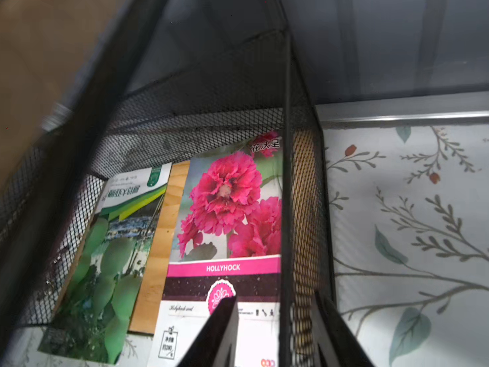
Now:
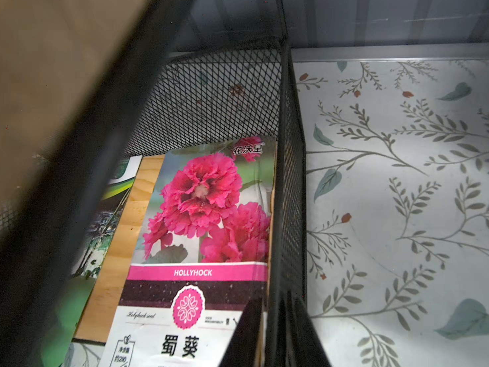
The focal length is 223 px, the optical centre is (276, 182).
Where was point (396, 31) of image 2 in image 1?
[480, 75]
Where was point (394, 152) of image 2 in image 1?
out of view
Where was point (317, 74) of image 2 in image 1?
[369, 146]
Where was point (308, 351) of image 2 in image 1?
on the gripper
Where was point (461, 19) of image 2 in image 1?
out of view
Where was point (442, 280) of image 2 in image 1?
out of view
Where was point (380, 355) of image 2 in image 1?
out of view
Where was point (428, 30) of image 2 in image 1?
out of view
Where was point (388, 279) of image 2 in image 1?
out of view
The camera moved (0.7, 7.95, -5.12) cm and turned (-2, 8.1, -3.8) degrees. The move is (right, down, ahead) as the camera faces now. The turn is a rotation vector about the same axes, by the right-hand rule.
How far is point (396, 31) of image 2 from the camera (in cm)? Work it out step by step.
In image 1: (480, 75)
Lens distortion: small, but non-square pixels can throw off triangulation
Estimated depth: about 24.3 cm
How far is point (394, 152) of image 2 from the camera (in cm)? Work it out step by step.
In image 1: out of view, so can't triangulate
Estimated depth: about 18.6 cm
